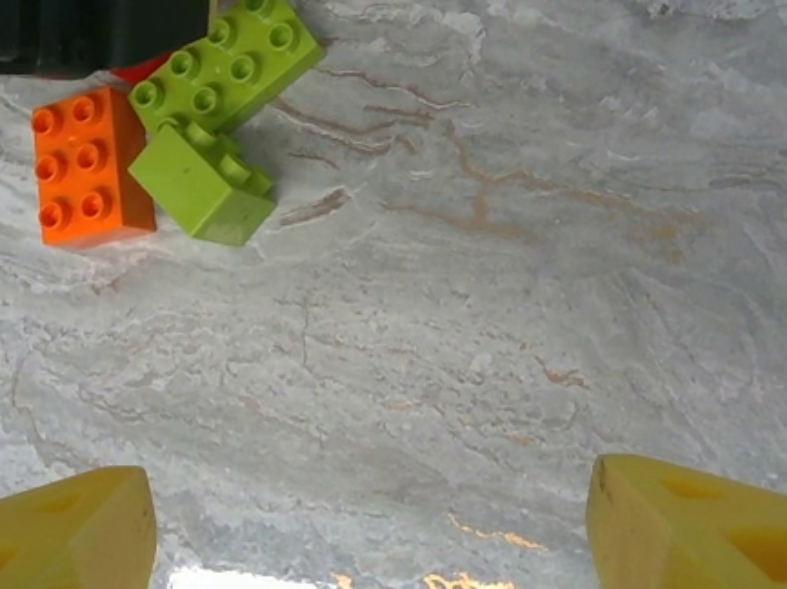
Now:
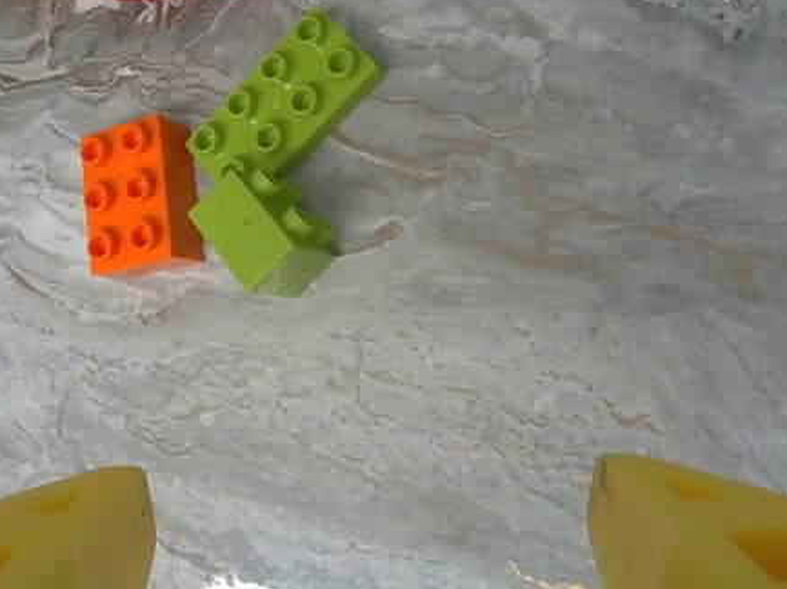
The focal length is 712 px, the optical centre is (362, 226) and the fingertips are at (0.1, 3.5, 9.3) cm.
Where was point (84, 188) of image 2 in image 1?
[36, 159]
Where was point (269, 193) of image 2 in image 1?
[206, 144]
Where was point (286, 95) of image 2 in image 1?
[227, 61]
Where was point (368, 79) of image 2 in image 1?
[310, 52]
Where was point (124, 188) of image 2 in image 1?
[75, 158]
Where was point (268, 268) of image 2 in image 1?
[208, 212]
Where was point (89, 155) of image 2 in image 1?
[41, 126]
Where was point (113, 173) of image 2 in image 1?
[64, 144]
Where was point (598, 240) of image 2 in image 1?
[532, 207]
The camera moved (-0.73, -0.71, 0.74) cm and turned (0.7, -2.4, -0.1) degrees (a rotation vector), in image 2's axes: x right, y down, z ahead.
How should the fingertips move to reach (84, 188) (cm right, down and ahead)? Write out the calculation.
Match in image 1: (36, 159)
Lens distortion: small
Corrected for the turn = (36, 159) rotated by (-0.7, 2.4, 0.1) degrees = (72, 168)
Parallax in y = 168 - 188 = -20 px
Pixels from centre = 168 - 226 = -58 px
Depth = (focal length * move down - pixels from centre * move ahead) / parallax = (712 * (-0.71) - (-58) * 0.74) / (-20) = (-505.52 - (-42.92)) / (-20) = -462.6 / (-20) = 23.1 cm
Right of the camera = (x - centre x) * depth / focal length = (84 - 362) * 23.1 / 712 = -9.0 cm
Down from the camera = (y - centre y) * depth / focal length = (188 - 226) * 23.1 / 712 = -1.2 cm
From the fingertips = (right, down, depth) - fingertips = (-9.0, -1.2, 23.1) - (0.1, 3.5, 9.3) = (-9.1, -4.7, 13.8) cm
If I closed now, would that point be between the fingertips? no
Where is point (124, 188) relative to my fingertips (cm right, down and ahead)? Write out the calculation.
Match in image 1: (75, 158)
Lens distortion: small
Corrected for the turn = (75, 158) rotated by (-0.7, 2.4, 0.1) degrees = (110, 167)
Parallax in y = 167 - 188 = -21 px
Pixels from centre = 167 - 226 = -59 px
Depth = (focal length * move down - pixels from centre * move ahead) / parallax = (712 * (-0.71) - (-59) * 0.74) / (-21) = (-505.52 - (-43.66)) / (-21) = -461.86 / (-21) = 22.0 cm
Right of the camera = (x - centre x) * depth / focal length = (124 - 362) * 22.0 / 712 = -7.4 cm
Down from the camera = (y - centre y) * depth / focal length = (188 - 226) * 22.0 / 712 = -1.2 cm
From the fingertips = (right, down, depth) - fingertips = (-7.4, -1.2, 22.0) - (0.1, 3.5, 9.3) = (-7.5, -4.7, 12.7) cm
If I closed now, would that point be between the fingertips? no
